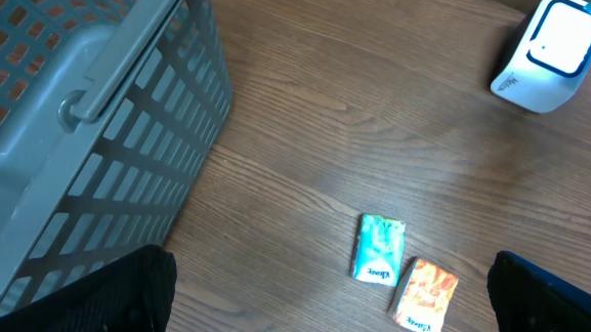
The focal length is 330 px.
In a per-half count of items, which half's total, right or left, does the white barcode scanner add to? right
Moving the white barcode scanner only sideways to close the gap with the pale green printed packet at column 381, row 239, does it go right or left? left
